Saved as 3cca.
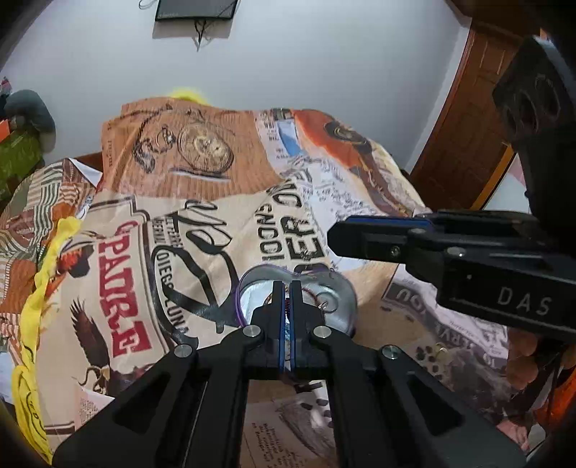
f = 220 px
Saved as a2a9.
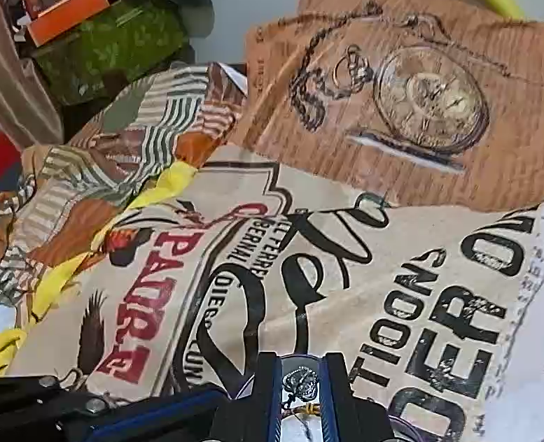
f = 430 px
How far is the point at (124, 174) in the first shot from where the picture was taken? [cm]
About 29.4 cm
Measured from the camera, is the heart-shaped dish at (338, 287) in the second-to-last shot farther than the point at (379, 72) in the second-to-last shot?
No
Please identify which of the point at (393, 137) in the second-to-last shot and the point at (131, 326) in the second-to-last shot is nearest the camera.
The point at (131, 326) in the second-to-last shot
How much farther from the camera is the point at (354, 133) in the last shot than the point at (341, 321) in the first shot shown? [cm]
25.7 cm
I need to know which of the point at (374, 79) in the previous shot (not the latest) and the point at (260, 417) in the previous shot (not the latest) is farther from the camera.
The point at (374, 79) in the previous shot (not the latest)
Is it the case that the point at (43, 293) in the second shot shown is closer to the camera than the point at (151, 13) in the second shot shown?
Yes
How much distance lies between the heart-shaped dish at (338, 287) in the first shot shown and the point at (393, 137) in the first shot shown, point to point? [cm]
About 195.5 cm
